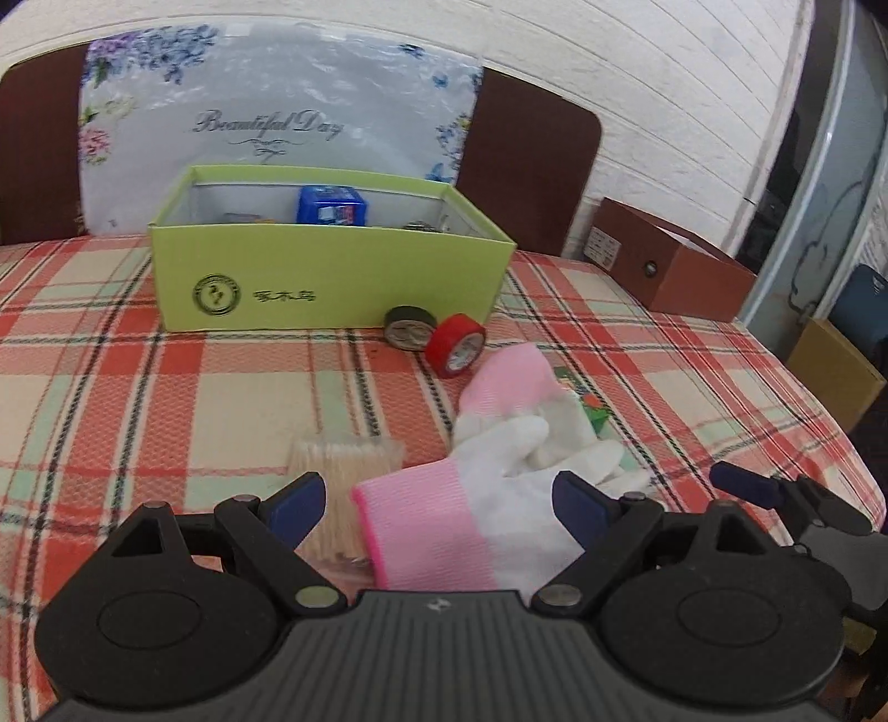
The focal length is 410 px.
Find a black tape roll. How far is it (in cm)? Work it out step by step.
Position in the image: (410, 328)
Edge pixels: (396, 347), (418, 308)
Apparent span = sqrt((418 - 396)^2 + (347 - 308)^2) = 45 px
True span: about 3.5 cm
Depth = focal length * true span / apparent span = 410 * 3.5 / 45 = 31.9 cm
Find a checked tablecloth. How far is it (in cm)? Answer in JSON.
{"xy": [139, 400], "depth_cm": 21.3}
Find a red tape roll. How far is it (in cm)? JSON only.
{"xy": [457, 344], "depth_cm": 28.7}
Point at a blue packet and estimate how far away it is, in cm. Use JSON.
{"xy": [331, 205], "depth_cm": 33.7}
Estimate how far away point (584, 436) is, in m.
0.250
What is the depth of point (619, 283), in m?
0.569
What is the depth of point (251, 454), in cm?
21.2
